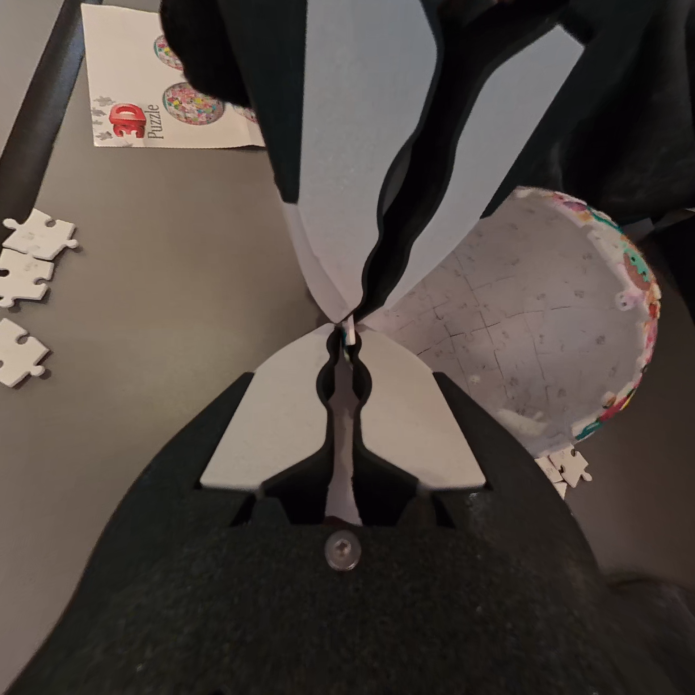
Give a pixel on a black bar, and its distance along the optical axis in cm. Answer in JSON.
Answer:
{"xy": [41, 105], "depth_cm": 20.1}

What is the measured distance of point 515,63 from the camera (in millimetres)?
60

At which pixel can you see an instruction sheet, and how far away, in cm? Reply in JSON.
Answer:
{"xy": [124, 75], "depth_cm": 22.6}

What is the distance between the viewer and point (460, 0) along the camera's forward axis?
0.070 m

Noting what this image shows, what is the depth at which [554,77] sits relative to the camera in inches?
2.58

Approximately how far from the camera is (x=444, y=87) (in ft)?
0.216

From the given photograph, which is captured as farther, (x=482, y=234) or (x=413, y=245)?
(x=482, y=234)

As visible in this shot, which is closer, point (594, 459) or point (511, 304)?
point (511, 304)

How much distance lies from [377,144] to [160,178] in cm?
21.4

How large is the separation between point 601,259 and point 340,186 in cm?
8.6

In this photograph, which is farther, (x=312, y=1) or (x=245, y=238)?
(x=245, y=238)

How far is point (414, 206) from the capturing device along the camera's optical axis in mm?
84

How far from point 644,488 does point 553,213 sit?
0.262m

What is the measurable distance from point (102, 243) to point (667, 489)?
1.487ft

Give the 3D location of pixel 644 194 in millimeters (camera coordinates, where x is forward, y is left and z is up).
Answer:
(250, -255, 131)

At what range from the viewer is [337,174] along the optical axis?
66 millimetres

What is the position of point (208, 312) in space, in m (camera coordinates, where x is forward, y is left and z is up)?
(0.188, 0.090, 0.023)

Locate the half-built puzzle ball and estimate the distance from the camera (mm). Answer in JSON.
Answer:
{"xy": [526, 319], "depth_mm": 106}

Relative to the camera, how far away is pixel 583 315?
96 mm

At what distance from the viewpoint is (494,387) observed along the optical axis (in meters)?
0.119
